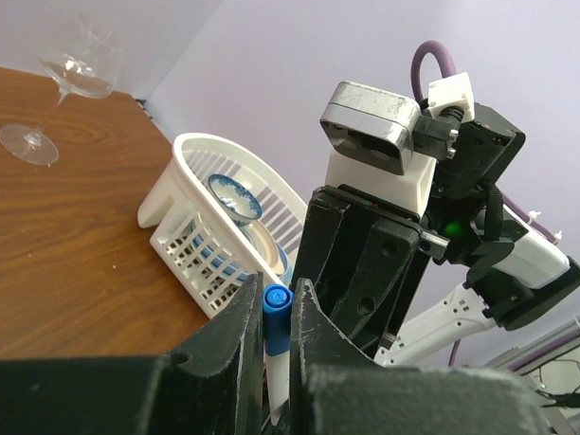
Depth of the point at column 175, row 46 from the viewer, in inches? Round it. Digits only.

36

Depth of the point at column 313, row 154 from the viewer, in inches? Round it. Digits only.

33

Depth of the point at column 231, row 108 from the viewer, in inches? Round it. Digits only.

36

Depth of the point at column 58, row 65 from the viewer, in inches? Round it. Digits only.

19

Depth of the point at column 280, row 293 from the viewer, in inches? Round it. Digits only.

5

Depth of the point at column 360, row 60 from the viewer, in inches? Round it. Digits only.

31

